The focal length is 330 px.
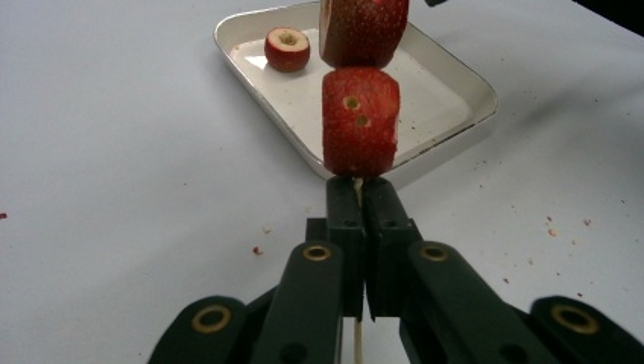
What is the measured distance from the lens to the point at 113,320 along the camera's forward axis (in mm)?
117

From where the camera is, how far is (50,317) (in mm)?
114

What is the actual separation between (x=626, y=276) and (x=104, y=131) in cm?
28.1

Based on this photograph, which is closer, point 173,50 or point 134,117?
point 134,117

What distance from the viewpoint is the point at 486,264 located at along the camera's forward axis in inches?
6.35

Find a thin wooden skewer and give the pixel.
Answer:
[357,343]

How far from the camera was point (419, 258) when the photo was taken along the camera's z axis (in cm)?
6.8

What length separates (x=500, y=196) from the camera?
0.625 ft

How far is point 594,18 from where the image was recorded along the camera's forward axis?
1.308 ft

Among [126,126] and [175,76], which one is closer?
[126,126]

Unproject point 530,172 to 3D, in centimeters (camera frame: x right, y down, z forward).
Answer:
(13.3, -0.6, 20.8)

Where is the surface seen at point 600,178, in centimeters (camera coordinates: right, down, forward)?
(18.6, -0.3, 21.8)

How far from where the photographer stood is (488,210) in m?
0.183

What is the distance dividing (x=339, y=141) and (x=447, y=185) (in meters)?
0.121

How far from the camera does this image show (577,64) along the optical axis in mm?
317

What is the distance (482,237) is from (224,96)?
0.540ft

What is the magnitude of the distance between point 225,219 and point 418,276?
10.6cm

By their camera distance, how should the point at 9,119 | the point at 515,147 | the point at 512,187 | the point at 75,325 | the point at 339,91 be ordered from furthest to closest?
the point at 515,147, the point at 512,187, the point at 9,119, the point at 75,325, the point at 339,91
